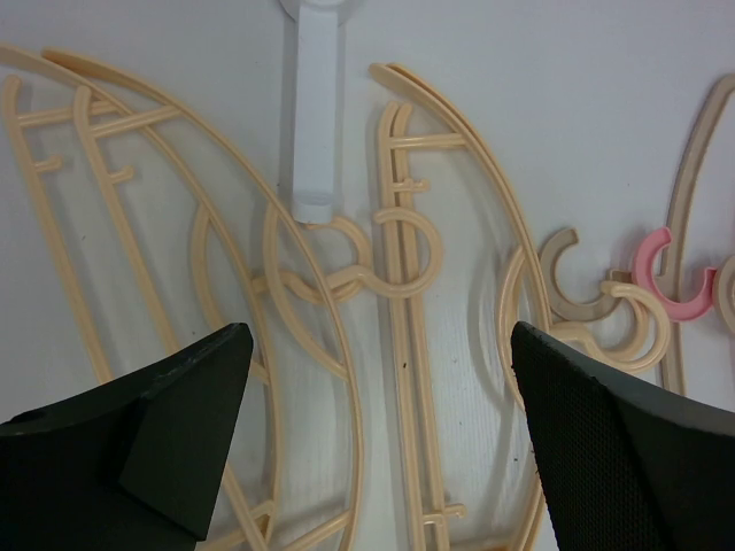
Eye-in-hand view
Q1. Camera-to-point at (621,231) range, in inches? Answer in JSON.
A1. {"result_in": 14.7}

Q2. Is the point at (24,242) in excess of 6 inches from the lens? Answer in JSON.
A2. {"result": true}

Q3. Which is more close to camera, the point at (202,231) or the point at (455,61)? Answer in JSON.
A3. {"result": "point at (202,231)"}

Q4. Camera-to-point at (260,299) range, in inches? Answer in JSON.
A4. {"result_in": 12.5}

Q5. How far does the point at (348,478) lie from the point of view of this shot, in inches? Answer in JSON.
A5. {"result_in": 12.4}

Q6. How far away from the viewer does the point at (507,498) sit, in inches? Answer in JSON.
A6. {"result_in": 13.2}

